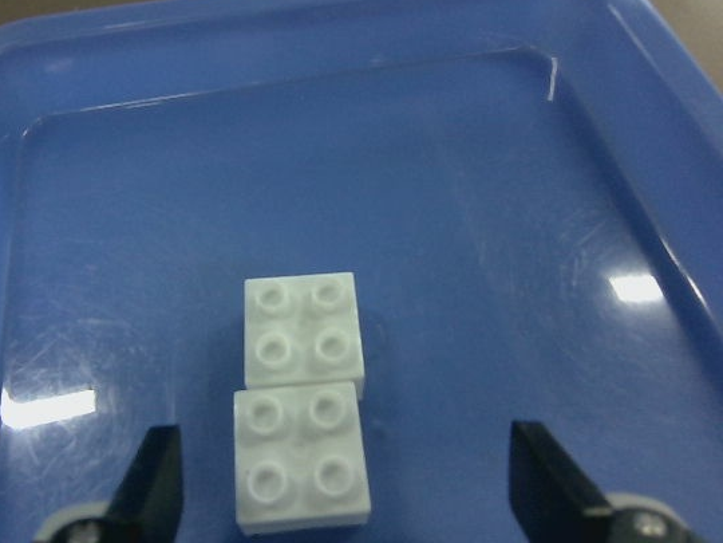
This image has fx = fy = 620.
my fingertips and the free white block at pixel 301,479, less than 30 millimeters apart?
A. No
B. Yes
B
